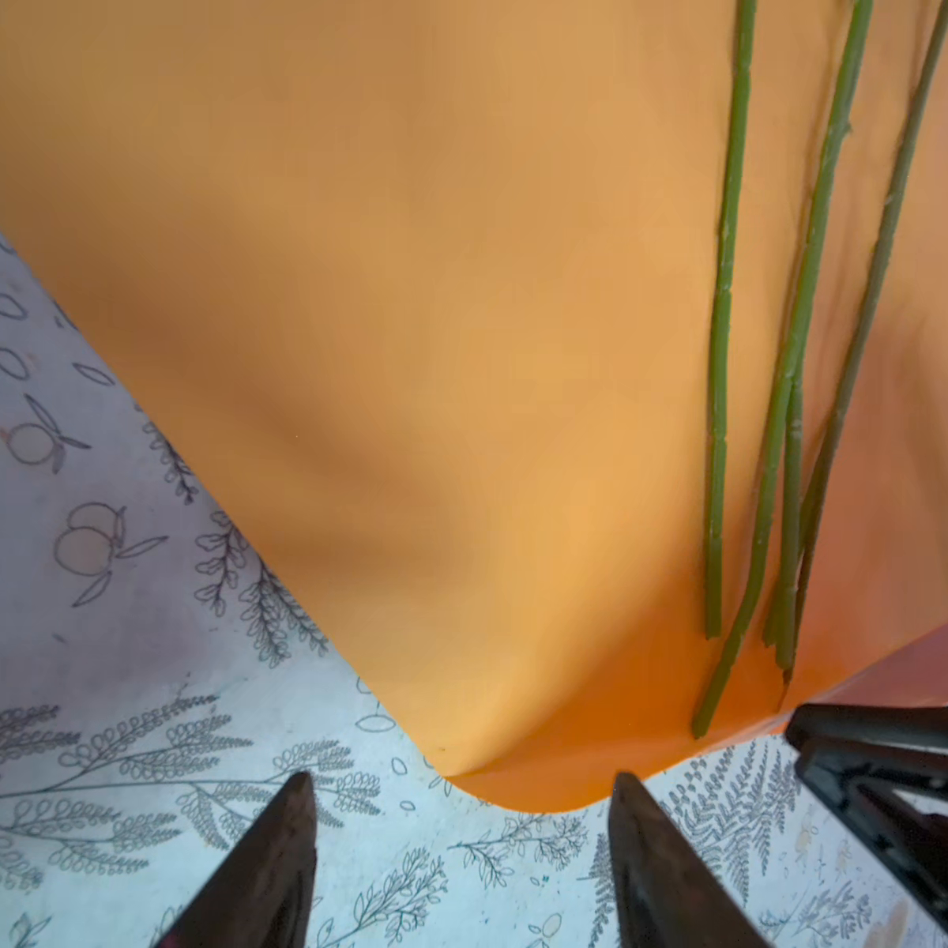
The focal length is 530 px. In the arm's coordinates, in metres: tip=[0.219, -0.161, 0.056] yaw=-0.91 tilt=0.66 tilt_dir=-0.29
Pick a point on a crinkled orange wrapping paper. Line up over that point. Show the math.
Crinkled orange wrapping paper: pixel (363, 222)
Spot straight below the gripper: (357, 691)
Error right in the picture ≈ 0.002 m
Error up in the picture ≈ 0.106 m
Picture right, in the arm's axes = (cos(yaw), sin(yaw)) = (cos(-0.91), sin(-0.91)) = (0.614, -0.790)
Picture up, in the arm's axes = (-sin(yaw), cos(yaw)) = (0.790, 0.614)
Move = error right × picture right + error up × picture up = 0.002 × (0.614, -0.790) + 0.106 × (0.790, 0.614) = (0.085, 0.064) m
New position = tip + move = (0.219, -0.161) + (0.085, 0.064) = (0.304, -0.097) m
Distance to move = √(0.085² + 0.064²) = 0.106 m
Already lined up (within 0.02 m)? 0.106 ≥ 0.02, so no
